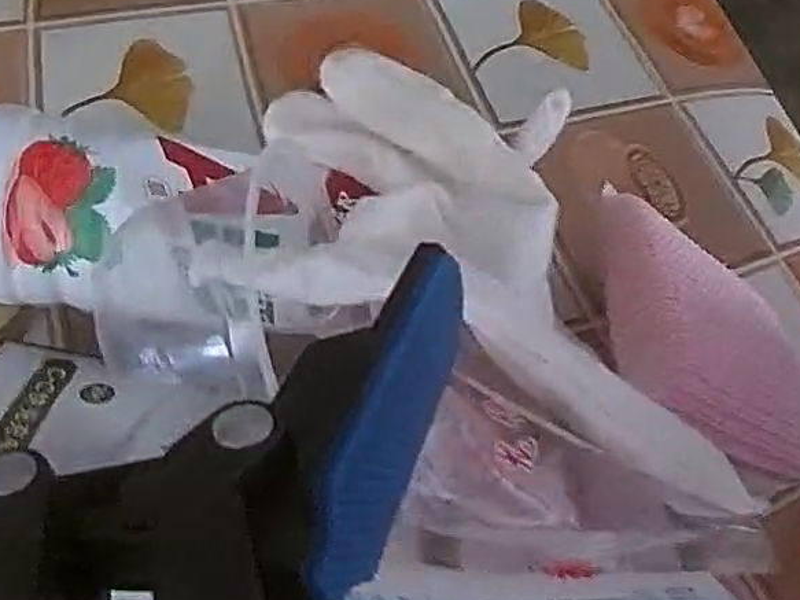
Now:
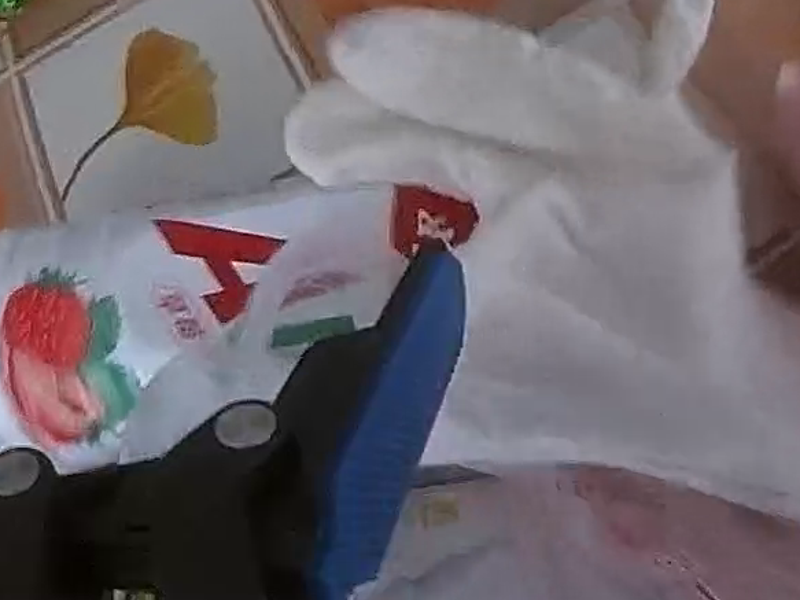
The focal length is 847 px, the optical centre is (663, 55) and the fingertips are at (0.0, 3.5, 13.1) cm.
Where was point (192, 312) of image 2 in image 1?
[168, 197]
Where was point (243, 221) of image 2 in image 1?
[220, 155]
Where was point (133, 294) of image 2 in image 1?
[129, 173]
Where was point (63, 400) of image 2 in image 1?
[44, 228]
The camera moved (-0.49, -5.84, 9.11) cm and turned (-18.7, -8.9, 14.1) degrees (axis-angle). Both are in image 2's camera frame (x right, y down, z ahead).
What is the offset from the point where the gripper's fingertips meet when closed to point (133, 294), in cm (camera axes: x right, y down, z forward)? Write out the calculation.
Same point in image 1: (129, 173)
Lens distortion: significant, but it mostly cancels in the depth
Corrected for the turn = (129, 173) rotated by (18.7, 8.9, -14.1) degrees = (310, -1)
Parallax in y = -1 - 294 = -295 px
Pixels from centre = -1 - 55 = -56 px
Depth = (focal length · move down - pixels from centre · move ahead) / parallax = (847 · (-5.84) - (-56) · 9.11) / (-295) = (-4946.48 - (-510.16)) / (-295) = -4436.32 / (-295) = 15.0 cm
Right of the camera ≈ -11.3 cm
Down from the camera ≈ 5.1 cm
Offset = (right, down, depth) - fingertips = (-11.3, 5.1, 15.0) - (0.0, 3.5, 13.1) = (-11.3, 1.6, 1.9) cm
Would closing now pinch that exact spot? no
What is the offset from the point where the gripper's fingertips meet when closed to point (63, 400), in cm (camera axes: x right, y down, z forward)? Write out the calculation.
Same point in image 1: (44, 228)
Lens distortion: significant, but it mostly cancels in the depth
Corrected for the turn = (44, 228) rotated by (18.7, 8.9, -14.1) degrees = (263, 61)
Parallax in y = 61 - 400 = -339 px
Pixels from centre = 61 - 55 = 6 px
Depth = (focal length · move down - pixels from centre · move ahead) / parallax = (847 · (-5.84) - 6 · 9.11) / (-339) = (-4946.48 - 54.66) / (-339) = -5001.14 / (-339) = 14.8 cm
Right of the camera ≈ -14.0 cm
Down from the camera ≈ 8.0 cm
Offset = (right, down, depth) - fingertips = (-14.0, 8.0, 14.8) - (0.0, 3.5, 13.1) = (-14.0, 4.5, 1.7) cm
Would closing now pinch that exact spot? no
